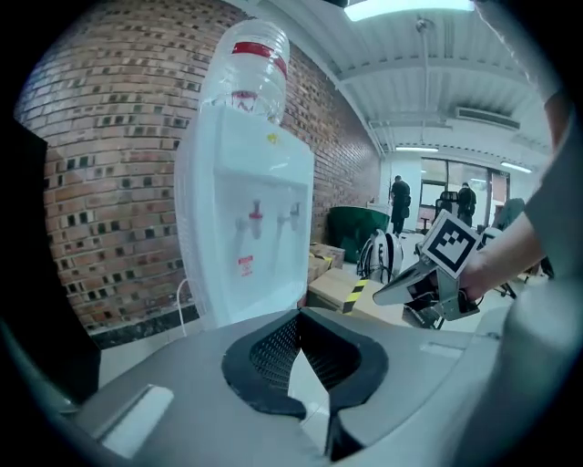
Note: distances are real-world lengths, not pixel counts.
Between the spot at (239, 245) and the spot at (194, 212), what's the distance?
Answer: Roughly 11.0 cm in a straight line.
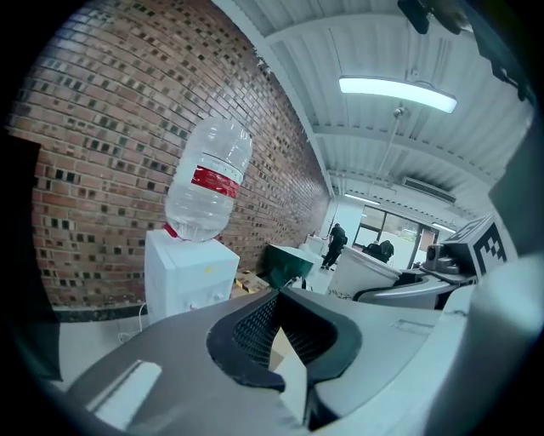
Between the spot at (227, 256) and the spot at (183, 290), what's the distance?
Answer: Roughly 19.1 cm in a straight line.
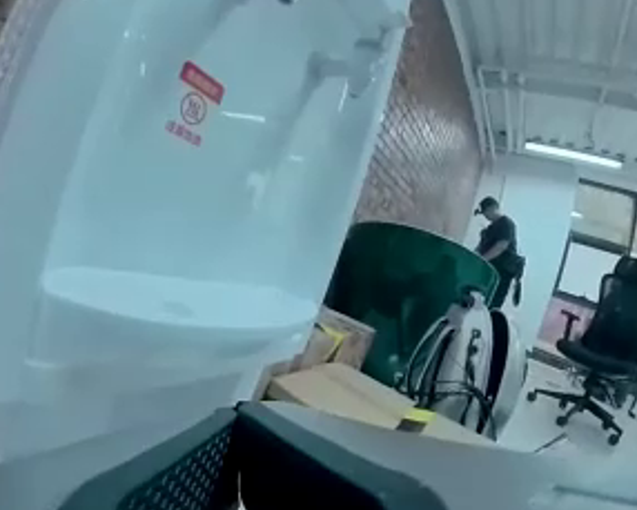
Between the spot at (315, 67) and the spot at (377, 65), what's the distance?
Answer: Roughly 5.0 cm in a straight line.
